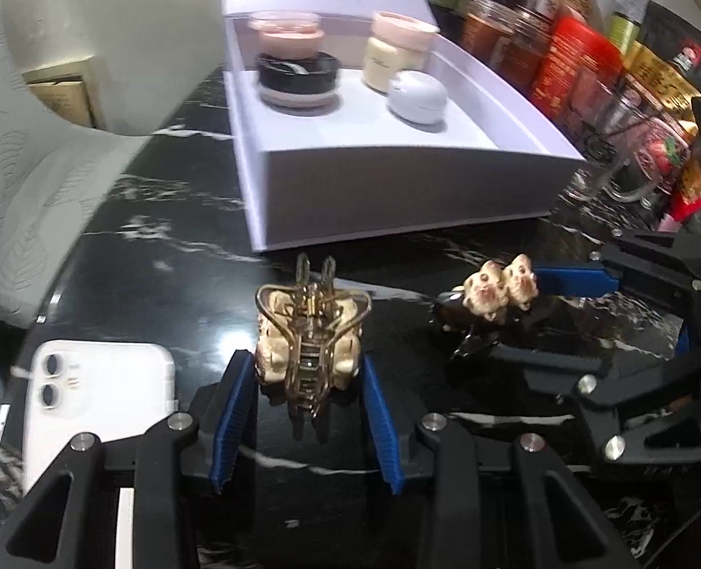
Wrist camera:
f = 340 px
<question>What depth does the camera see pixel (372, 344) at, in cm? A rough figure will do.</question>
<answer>15 cm</answer>
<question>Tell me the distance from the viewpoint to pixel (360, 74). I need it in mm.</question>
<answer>289 mm</answer>
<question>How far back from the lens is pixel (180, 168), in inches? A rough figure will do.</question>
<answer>7 in</answer>
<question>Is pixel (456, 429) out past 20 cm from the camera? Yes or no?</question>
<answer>No</answer>
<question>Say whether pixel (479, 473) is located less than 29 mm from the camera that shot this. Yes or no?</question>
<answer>No</answer>
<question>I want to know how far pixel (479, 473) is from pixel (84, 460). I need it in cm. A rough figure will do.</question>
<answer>9 cm</answer>
